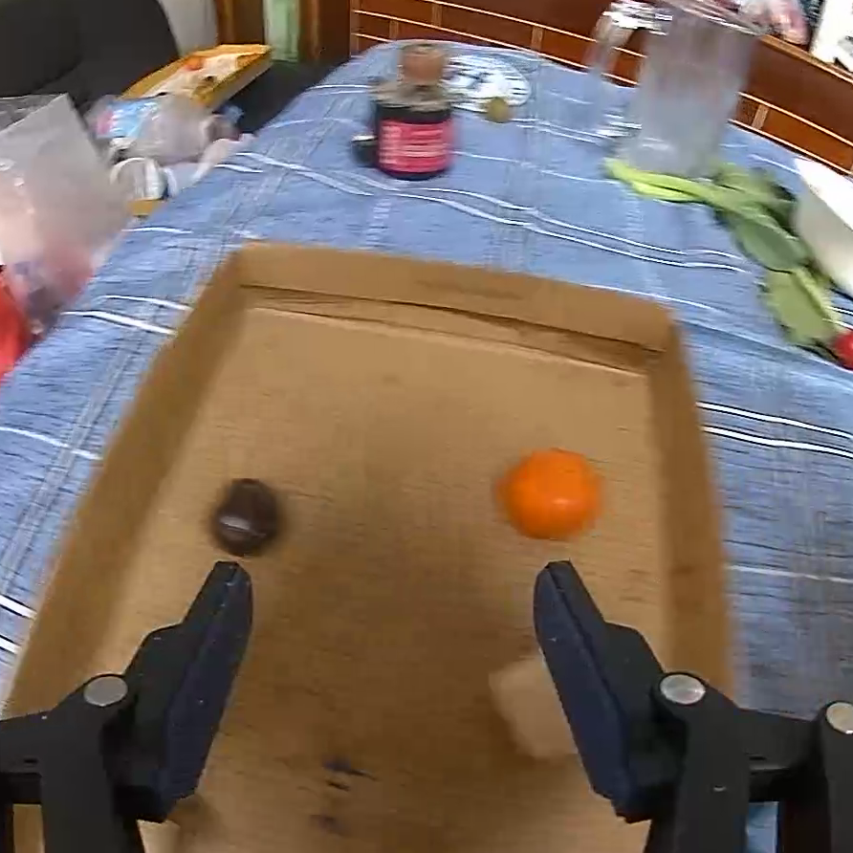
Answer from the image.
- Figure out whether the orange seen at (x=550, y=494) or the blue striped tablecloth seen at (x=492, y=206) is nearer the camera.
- the orange
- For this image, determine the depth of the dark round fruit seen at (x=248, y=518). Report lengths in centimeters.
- approximately 18.8 cm
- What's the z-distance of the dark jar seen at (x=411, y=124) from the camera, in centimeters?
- approximately 33.2 cm
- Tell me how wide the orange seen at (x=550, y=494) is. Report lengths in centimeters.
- approximately 3.8 cm
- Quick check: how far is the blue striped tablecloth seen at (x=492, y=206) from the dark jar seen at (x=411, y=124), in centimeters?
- approximately 7.2 cm
